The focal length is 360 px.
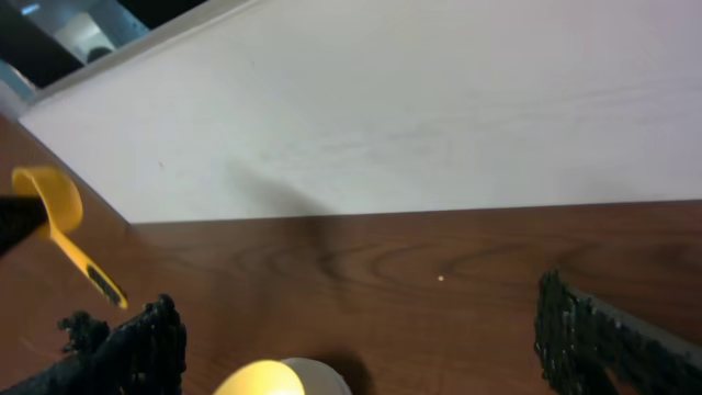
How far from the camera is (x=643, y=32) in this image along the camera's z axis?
31.9 cm

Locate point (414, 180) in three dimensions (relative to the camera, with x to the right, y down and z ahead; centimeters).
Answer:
(9.8, -2.2, 52.4)

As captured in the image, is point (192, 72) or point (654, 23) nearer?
point (654, 23)

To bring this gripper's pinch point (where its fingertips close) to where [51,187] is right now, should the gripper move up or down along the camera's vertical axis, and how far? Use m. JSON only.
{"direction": "up", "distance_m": 0.042}

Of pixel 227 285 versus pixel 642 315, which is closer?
pixel 642 315

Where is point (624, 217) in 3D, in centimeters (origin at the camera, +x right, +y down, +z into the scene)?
(32.7, 2.6, 41.7)

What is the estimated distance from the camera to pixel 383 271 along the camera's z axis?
500mm

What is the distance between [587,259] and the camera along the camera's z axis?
1.303 ft

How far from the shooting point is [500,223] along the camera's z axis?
48.3cm

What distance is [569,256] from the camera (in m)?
0.41

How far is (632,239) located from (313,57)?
0.43 meters

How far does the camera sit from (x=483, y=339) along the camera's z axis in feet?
1.24

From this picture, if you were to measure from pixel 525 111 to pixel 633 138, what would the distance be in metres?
0.12

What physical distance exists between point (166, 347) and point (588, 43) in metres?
0.42

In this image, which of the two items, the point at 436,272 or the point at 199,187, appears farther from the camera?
the point at 199,187

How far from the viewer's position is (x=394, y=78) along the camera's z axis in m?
0.43

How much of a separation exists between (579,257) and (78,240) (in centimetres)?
106.4

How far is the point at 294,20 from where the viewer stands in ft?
1.37

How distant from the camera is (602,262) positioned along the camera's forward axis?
38.7cm

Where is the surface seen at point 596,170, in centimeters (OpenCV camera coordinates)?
(29.7, -3.0, 42.2)

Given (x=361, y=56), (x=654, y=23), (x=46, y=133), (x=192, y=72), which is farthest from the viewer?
(x=46, y=133)

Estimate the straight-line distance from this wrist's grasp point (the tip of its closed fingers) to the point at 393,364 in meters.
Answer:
0.34

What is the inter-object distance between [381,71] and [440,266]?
10.16 inches

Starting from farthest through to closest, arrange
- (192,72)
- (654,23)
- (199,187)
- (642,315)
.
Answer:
(199,187) → (192,72) → (642,315) → (654,23)

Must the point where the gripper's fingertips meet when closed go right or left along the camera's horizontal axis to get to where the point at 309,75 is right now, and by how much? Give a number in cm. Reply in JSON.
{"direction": "left", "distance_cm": 4.9}

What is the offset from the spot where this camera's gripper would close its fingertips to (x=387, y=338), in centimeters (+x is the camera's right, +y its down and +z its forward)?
(4.8, 13.4, 32.7)

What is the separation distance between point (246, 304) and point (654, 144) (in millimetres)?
572
